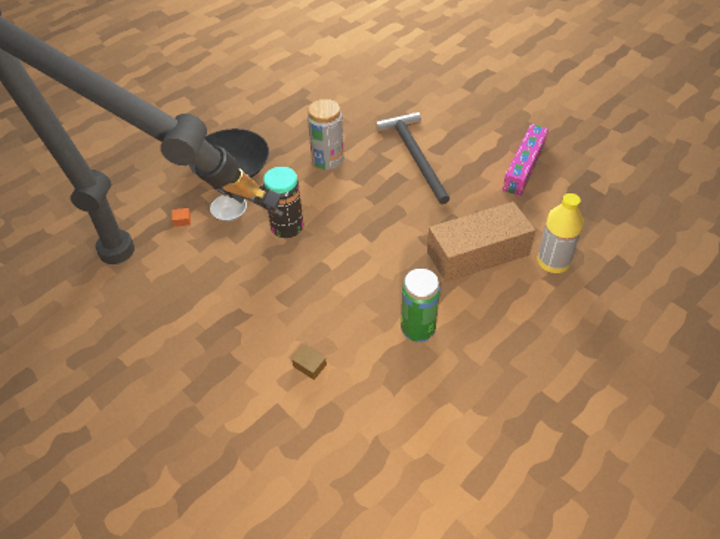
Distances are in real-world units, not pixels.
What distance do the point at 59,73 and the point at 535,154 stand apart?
0.987m

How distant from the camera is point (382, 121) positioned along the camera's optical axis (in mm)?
1603

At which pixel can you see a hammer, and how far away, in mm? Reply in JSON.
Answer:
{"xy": [414, 151], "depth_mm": 1536}

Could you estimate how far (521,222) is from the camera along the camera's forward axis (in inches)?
51.94

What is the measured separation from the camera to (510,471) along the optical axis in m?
1.093

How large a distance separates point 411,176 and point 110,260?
0.679m

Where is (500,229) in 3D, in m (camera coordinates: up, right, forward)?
(0.079, 0.273, 1.308)

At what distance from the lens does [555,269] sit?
1.328 m

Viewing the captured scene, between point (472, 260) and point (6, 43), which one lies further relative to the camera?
point (472, 260)

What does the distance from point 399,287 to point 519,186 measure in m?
0.365

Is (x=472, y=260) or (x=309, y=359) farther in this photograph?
(x=472, y=260)

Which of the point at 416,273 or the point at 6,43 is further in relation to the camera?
the point at 416,273

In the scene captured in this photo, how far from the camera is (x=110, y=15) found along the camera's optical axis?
2.009m

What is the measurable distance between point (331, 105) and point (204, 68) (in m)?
0.558

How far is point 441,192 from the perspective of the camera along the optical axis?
1447 mm

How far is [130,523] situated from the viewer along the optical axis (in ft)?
3.444

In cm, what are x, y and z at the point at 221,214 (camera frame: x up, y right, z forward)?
(12.0, -30.3, 144.9)

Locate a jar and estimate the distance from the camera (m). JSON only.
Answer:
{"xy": [420, 304], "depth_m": 1.148}

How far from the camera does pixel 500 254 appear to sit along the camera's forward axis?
1.324m
